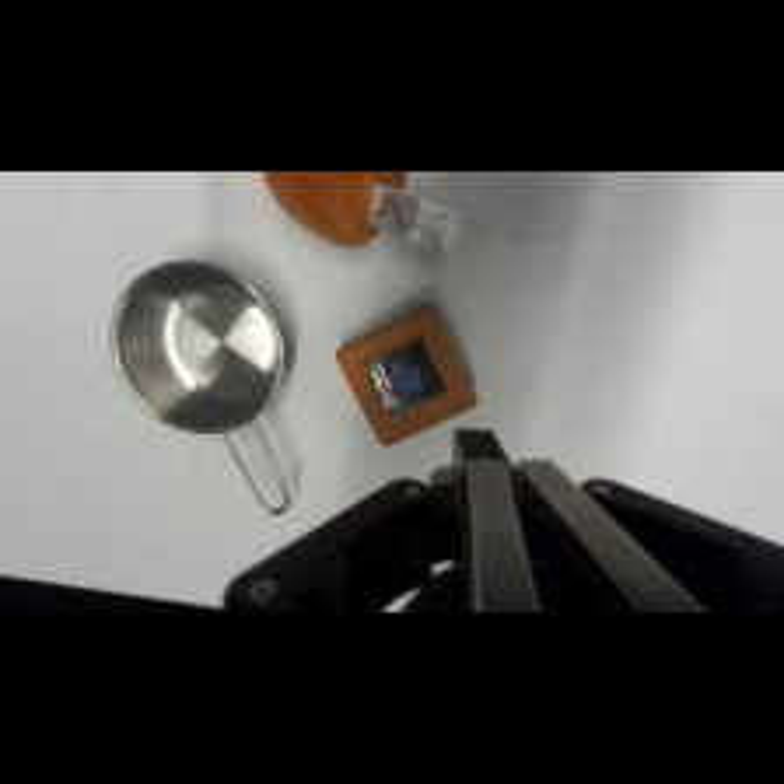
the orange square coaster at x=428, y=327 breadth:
8.6 centimetres
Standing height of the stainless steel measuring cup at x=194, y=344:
4.6 centimetres
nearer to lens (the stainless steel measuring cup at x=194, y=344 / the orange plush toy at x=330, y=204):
The orange plush toy
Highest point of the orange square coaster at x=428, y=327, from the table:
4.0 centimetres
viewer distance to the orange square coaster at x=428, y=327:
33.7 centimetres
